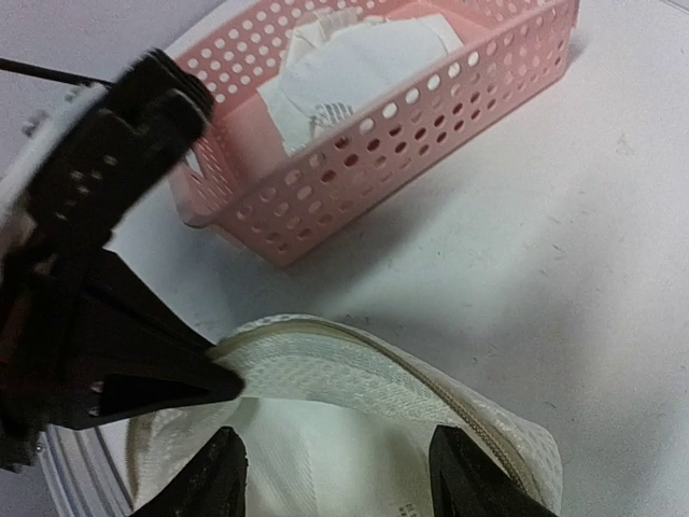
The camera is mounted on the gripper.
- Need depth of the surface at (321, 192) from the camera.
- 0.197 m
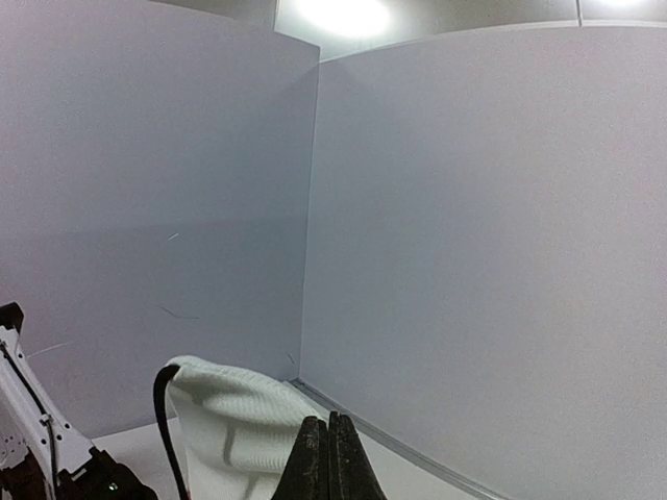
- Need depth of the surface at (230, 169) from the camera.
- 0.793 m
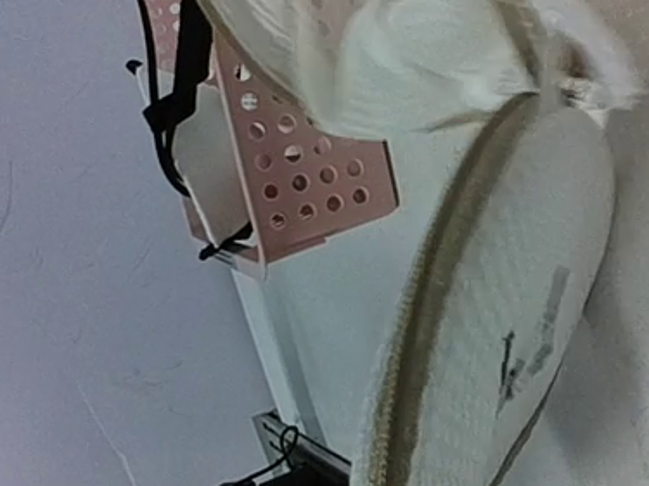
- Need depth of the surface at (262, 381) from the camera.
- 0.793 m
